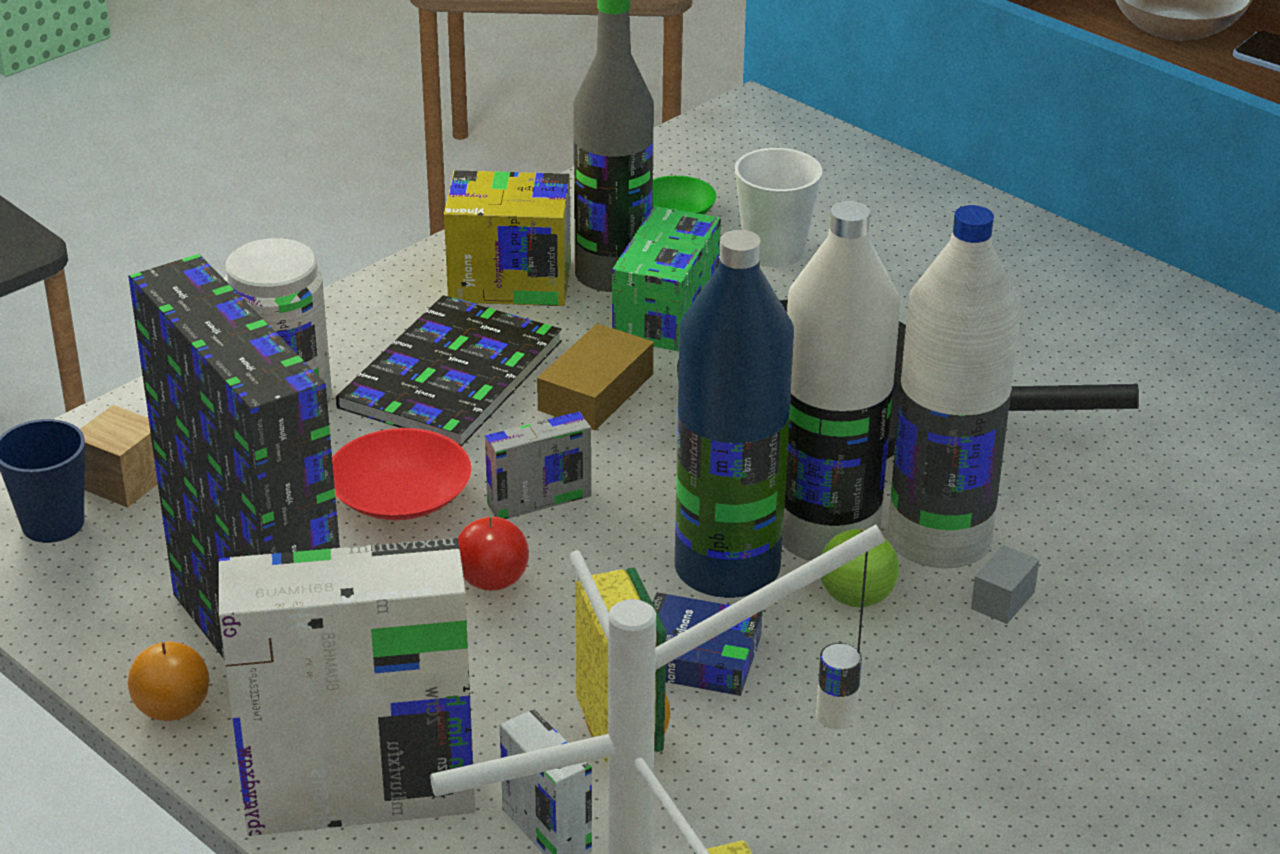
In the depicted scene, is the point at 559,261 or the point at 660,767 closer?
the point at 660,767

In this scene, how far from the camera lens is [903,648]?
182.3 cm

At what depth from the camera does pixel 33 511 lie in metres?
1.896

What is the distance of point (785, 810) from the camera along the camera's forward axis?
5.500ft

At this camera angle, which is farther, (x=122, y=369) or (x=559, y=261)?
(x=122, y=369)

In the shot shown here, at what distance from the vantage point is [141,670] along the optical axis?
1.720m

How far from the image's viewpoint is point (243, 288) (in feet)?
6.500

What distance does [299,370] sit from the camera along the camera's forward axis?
62.64 inches

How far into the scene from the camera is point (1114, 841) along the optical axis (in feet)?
5.427

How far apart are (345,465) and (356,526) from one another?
0.067m

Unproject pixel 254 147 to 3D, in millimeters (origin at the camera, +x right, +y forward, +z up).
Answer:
(-684, 4093, 496)

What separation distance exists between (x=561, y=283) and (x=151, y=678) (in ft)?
2.157

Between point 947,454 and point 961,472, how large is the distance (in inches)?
0.85

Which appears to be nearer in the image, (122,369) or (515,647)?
(515,647)

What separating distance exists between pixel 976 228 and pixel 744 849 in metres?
0.612

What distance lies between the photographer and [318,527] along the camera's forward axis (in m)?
1.642

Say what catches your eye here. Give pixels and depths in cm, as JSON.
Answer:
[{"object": "bottle", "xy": [839, 386], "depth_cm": 180.4}]

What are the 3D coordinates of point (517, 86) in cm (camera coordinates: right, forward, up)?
(-22.8, 429.1, 63.3)
